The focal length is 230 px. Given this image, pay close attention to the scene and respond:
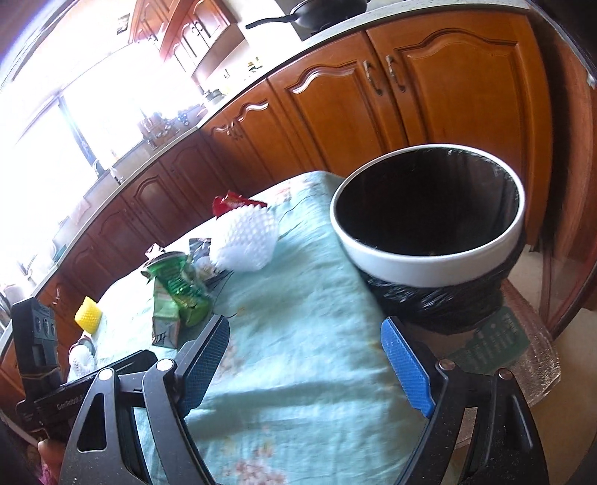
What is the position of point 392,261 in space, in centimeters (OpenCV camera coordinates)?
(5.8, 0.3, 14.1)

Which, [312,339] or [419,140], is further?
[419,140]

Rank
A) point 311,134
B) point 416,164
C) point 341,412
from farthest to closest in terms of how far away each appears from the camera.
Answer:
1. point 311,134
2. point 416,164
3. point 341,412

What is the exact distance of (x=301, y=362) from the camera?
0.139 metres

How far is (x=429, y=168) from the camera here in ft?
0.781

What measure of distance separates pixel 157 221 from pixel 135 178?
0.321 m

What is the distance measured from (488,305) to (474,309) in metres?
0.016

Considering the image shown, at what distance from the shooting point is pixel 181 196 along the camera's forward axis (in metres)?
1.290

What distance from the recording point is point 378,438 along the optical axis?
0.086m

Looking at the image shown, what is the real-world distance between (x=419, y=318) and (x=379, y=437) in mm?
93

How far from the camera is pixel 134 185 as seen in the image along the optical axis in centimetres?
107.1

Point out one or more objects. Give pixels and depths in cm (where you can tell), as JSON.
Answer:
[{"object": "bin", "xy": [429, 257], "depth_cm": 12.4}, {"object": "green paper", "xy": [493, 345]}]

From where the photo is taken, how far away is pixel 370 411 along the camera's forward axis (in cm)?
9.9

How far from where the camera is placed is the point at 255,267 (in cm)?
22.9

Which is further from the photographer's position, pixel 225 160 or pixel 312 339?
pixel 225 160

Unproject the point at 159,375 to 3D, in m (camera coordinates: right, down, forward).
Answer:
(-0.054, 0.045, 0.065)

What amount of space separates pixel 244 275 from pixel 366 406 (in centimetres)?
17.9

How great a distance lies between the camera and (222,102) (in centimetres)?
87.9
